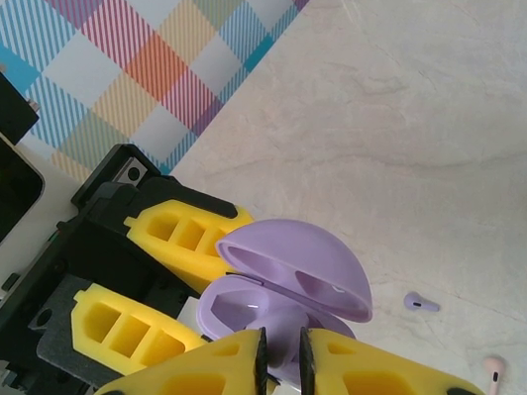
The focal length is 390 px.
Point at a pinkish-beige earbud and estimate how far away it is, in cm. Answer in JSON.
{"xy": [493, 363], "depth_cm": 33.4}
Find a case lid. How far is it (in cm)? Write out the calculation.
Pixel: (295, 257)
Endpoints: (233, 231), (369, 291)
Size in pixels = √((369 - 233)² + (291 - 231)²) = 149 px
True size ≈ 4.0 cm
Distance from the camera = focal length × true size / size in pixels = 390 × 4.0 / 149 = 10.5 cm
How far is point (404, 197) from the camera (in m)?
0.46
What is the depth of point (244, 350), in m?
0.08
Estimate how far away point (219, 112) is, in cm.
73.8
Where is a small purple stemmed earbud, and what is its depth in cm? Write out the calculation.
Pixel: (414, 302)
Endpoints: (404, 300), (433, 302)
Size in pixels = √((433 - 404)² + (302 - 300)²) = 29 px
True size ≈ 2.7 cm
Distance from the camera = focal length × true size / size in pixels = 390 × 2.7 / 29 = 36.3 cm
